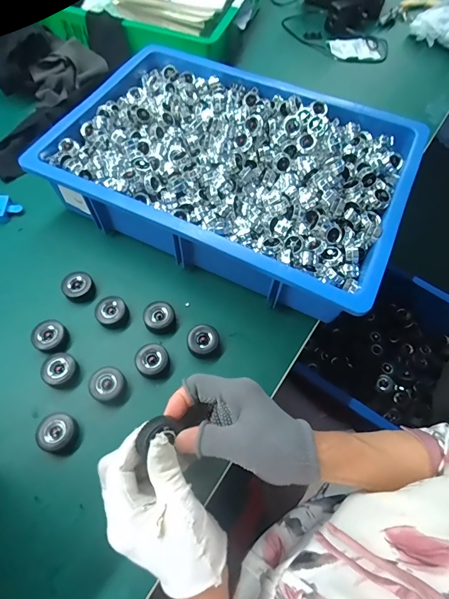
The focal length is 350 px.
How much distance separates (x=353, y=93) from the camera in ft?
2.285

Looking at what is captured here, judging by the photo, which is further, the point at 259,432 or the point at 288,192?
the point at 288,192

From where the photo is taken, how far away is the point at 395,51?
28.00 inches

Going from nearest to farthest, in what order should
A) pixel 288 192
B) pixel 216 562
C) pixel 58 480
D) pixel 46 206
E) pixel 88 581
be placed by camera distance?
pixel 216 562, pixel 88 581, pixel 58 480, pixel 288 192, pixel 46 206

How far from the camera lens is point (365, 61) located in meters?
0.684

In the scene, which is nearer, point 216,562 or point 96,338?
point 216,562

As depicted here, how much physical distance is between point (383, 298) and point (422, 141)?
355 mm

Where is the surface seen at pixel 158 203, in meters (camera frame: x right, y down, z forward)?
(-0.082, -0.120, 0.439)

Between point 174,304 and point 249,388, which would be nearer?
point 249,388

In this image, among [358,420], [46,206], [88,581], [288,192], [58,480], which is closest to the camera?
[88,581]

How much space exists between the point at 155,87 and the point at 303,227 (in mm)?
318

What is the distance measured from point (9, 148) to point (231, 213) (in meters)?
0.392

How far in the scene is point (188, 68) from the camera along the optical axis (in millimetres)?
544

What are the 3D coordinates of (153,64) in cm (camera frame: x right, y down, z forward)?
(-11.3, -37.1, 55.5)

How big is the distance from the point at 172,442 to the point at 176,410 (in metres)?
0.028

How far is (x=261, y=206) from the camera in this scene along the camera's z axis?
0.421 meters

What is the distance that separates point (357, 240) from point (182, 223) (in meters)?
0.203

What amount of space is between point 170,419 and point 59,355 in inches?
6.69

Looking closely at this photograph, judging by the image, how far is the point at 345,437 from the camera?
13.50 inches

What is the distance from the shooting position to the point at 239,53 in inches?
28.41

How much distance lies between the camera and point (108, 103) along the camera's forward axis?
491 millimetres

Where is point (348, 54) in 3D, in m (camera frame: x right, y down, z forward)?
(0.248, -0.488, 0.701)

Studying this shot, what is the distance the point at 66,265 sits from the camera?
0.474 metres
